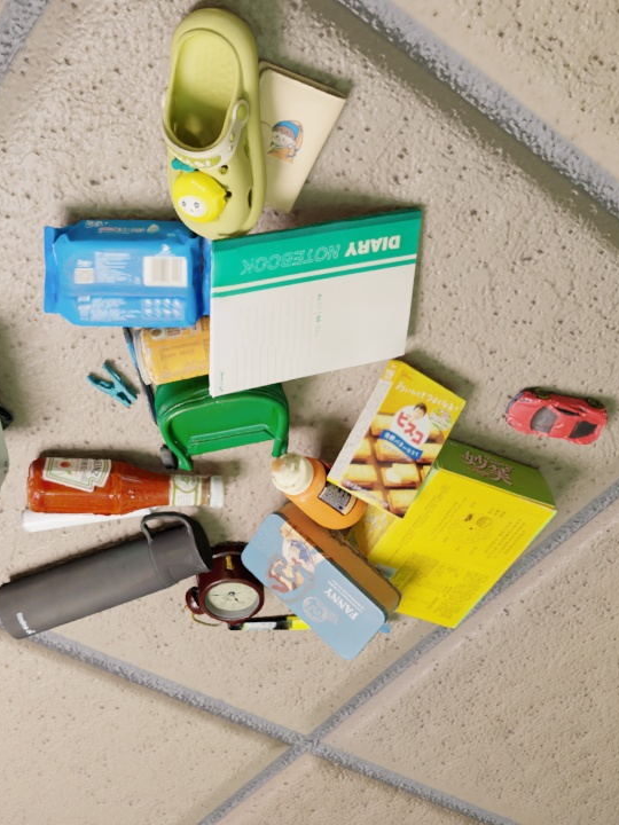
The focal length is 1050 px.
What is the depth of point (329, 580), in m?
1.110
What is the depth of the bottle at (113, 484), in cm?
110.5
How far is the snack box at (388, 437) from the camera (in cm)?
106.1
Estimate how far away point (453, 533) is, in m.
1.131
